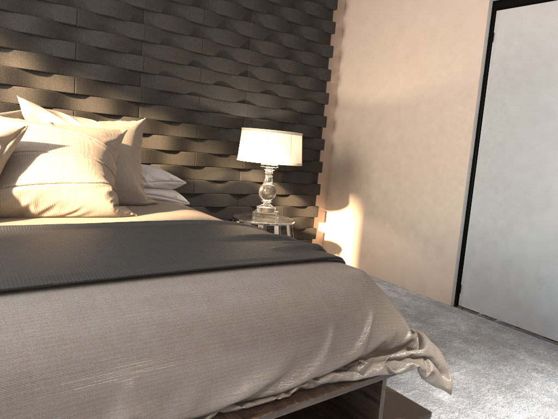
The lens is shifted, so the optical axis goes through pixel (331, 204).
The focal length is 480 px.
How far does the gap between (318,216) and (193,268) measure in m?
2.97

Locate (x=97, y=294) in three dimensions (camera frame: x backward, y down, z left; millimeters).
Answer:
(-1240, 233, 607)

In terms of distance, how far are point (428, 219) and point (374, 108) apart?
1.06 meters

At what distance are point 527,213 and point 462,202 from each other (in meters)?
0.45

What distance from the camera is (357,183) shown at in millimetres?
4138

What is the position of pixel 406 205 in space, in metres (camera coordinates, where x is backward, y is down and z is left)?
(-3.72, 0.01, -0.58)

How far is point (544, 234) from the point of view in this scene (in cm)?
294

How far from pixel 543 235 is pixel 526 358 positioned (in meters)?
0.77

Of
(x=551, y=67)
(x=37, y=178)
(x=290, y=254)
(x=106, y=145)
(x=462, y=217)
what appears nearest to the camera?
(x=290, y=254)

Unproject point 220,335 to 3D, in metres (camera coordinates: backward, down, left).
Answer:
(-1.30, 0.36, 0.30)

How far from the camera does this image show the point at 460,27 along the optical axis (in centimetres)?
334

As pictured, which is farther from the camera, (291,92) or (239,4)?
(291,92)

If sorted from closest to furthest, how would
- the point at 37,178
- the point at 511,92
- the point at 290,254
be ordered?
the point at 290,254 → the point at 37,178 → the point at 511,92

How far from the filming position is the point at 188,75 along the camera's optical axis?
11.0 ft

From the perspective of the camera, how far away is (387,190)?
12.7ft

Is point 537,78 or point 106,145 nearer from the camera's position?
point 106,145

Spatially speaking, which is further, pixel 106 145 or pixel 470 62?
pixel 470 62

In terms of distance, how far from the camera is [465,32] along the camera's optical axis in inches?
130

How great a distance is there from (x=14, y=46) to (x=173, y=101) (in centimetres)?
95

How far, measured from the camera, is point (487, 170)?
3237 millimetres

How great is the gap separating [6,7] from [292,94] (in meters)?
1.97

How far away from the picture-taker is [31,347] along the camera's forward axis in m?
1.04

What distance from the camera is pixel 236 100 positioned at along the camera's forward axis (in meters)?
3.63
